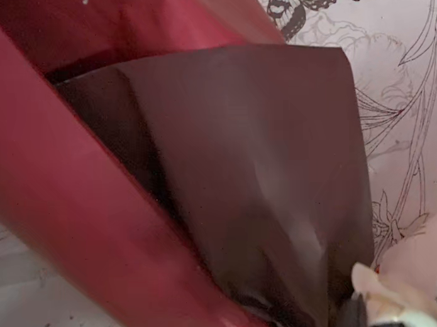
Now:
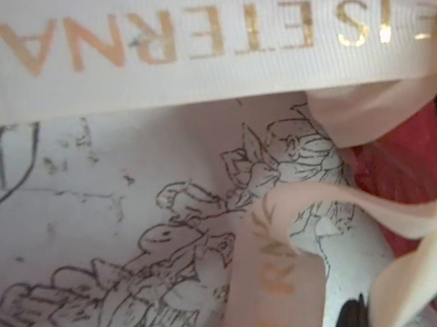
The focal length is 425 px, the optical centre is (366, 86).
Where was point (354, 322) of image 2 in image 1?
on the gripper
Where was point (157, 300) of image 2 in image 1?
out of view
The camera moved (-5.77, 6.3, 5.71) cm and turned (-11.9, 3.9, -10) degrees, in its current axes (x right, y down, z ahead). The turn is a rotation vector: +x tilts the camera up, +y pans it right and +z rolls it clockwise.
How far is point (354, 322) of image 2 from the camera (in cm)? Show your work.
Same point in image 1: it moves with the camera, so can't triangulate
Estimated depth ≈ 8.4 cm
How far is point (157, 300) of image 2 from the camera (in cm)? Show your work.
Same point in image 1: out of view, so can't triangulate
Estimated depth ≈ 9.9 cm
